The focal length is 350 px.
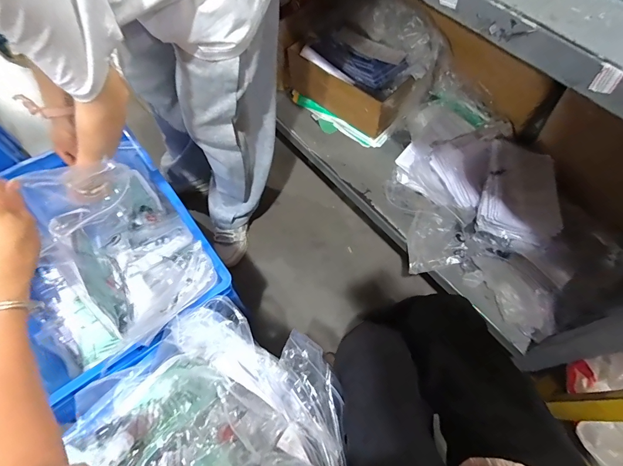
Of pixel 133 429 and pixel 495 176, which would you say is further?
pixel 495 176

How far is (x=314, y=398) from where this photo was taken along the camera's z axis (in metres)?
0.524

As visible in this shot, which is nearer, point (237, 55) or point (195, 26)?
point (195, 26)

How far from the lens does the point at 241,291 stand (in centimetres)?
101.9

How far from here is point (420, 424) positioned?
50.2cm

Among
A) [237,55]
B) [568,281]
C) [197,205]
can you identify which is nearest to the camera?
[237,55]

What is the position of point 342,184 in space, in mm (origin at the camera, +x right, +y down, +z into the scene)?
(87, -134, 977)

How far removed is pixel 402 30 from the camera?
3.088 feet

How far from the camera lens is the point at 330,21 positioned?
3.141ft

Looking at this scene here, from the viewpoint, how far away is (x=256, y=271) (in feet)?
3.458

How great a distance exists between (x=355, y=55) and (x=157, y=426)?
37.97 inches

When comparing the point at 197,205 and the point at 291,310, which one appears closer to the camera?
the point at 291,310

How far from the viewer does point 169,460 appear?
20.35 inches

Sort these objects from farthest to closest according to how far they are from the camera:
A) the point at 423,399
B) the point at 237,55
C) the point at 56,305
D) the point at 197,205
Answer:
the point at 197,205, the point at 56,305, the point at 237,55, the point at 423,399

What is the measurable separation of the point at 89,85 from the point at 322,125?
704 millimetres

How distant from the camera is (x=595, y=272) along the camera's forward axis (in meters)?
0.765

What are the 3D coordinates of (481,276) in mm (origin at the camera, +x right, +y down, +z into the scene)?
(400, 103, 829)

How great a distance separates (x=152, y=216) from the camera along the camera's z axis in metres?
1.033

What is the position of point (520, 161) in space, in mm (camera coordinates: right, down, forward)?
(500, -171, 837)

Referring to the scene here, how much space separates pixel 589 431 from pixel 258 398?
591mm

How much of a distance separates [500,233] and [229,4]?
69.3 centimetres

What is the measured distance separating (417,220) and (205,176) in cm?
66.6

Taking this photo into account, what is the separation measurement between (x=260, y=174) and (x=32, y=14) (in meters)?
0.632
